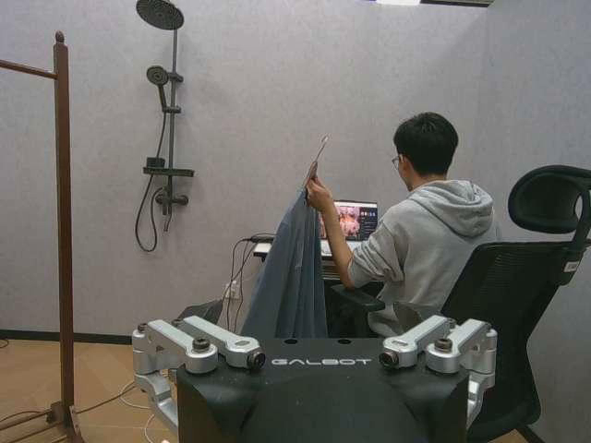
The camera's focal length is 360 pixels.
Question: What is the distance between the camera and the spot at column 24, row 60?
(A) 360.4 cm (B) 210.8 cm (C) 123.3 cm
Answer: (B) 210.8 cm

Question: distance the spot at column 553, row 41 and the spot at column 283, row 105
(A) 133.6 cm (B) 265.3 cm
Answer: (A) 133.6 cm

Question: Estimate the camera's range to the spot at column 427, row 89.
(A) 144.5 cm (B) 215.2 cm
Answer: (B) 215.2 cm

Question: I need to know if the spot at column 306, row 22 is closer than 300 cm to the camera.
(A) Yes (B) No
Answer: (A) Yes

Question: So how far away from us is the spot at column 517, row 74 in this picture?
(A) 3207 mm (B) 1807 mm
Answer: (B) 1807 mm

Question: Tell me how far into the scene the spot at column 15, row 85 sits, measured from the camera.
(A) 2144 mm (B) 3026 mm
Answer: (A) 2144 mm

